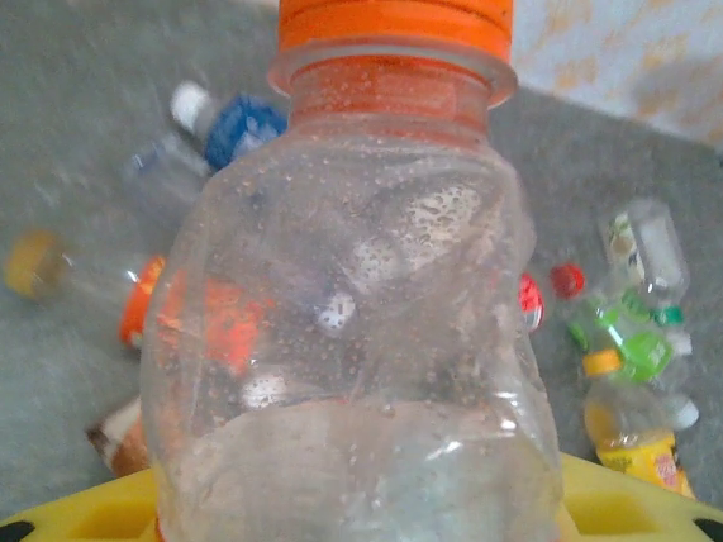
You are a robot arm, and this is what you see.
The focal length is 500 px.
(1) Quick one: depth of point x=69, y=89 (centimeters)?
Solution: 36.9 cm.
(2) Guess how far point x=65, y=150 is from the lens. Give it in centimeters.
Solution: About 35.2 cm.
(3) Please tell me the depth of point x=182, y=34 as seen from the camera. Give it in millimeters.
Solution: 427 mm from the camera.
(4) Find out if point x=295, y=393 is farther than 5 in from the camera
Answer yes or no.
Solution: No.
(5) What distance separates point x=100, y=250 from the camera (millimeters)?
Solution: It's about 339 mm away.
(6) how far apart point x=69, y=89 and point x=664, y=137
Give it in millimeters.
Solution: Roughly 719 mm.
